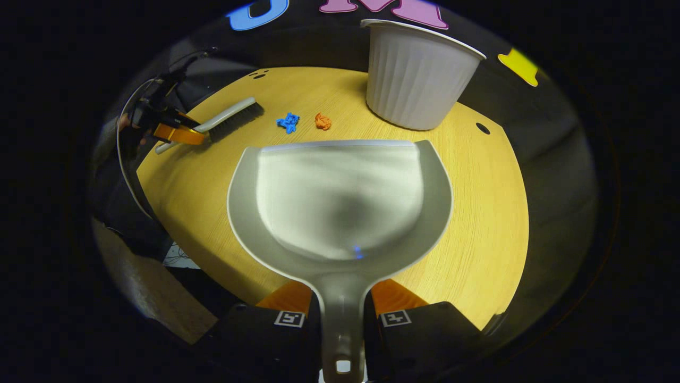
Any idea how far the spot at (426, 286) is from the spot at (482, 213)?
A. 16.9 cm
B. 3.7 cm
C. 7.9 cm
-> A
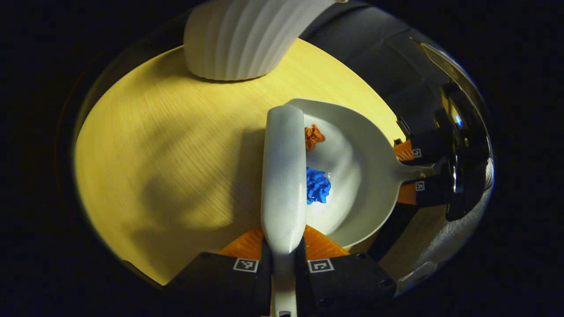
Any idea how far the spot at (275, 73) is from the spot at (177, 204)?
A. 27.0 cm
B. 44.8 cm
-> A
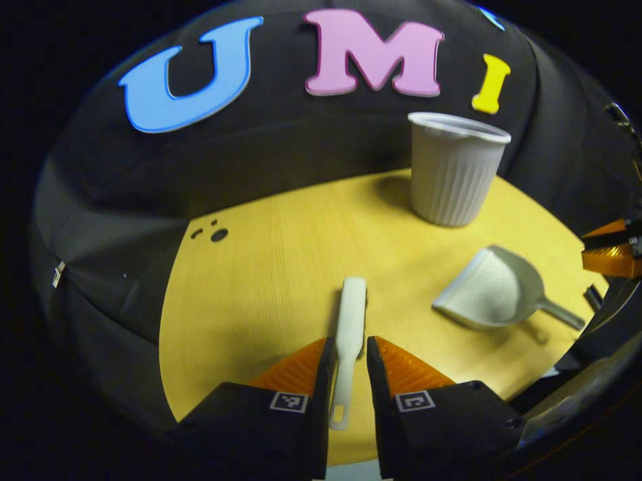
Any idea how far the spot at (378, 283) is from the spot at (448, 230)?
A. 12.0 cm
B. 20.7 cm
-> B
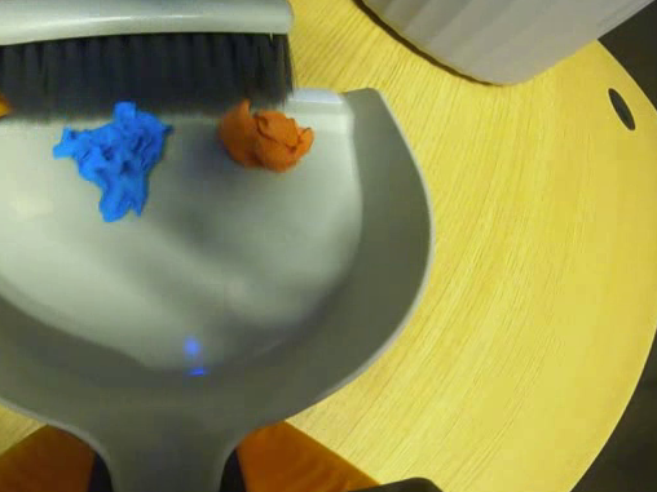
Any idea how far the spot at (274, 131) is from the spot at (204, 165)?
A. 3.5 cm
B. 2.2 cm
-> A
